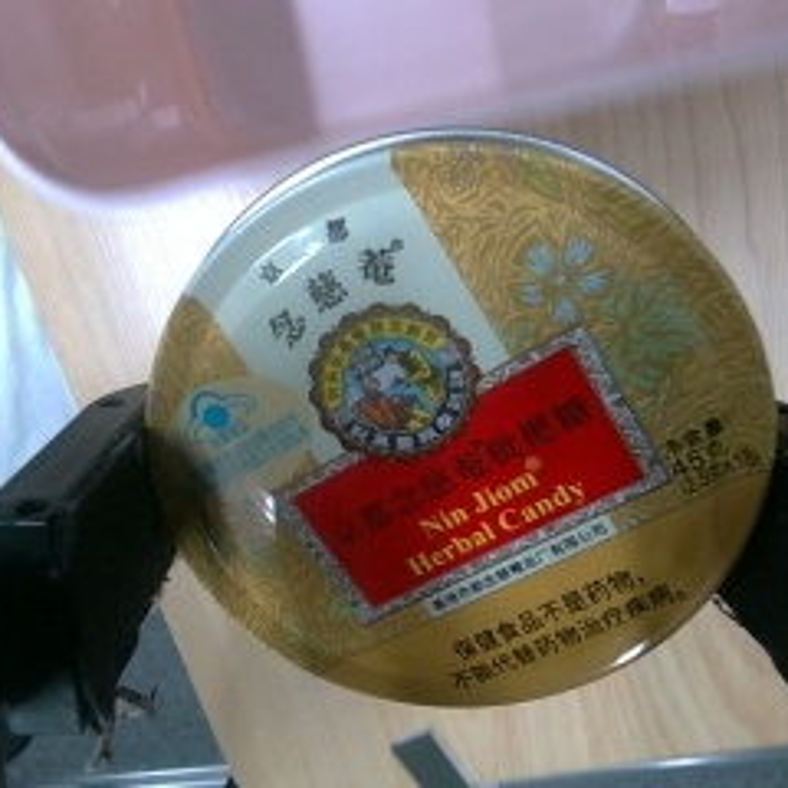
The 3D distance between the red label @ (x=408, y=517) and the round candy tin @ (x=464, y=415) comes to 1.4 centimetres.
The span of the round candy tin from edge to edge is 6.8 centimetres.
The scene depth at the round candy tin is 7.7 centimetres.
The red label is at a depth of 8.1 centimetres.
